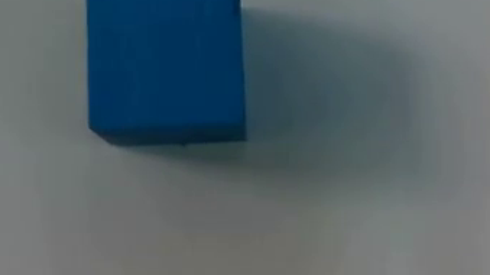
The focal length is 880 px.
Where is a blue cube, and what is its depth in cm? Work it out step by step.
Position in the image: (164, 25)
Edge pixels: (88, 59), (241, 53)
Apparent size = sqrt((241 - 88)^2 + (59 - 53)^2) = 153 px
Real size ≈ 4.9 cm
Depth = focal length * real size / apparent size = 880 * 4.9 / 153 = 28.2 cm
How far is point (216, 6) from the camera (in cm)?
27.9
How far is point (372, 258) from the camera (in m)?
0.311
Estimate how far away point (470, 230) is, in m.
0.310
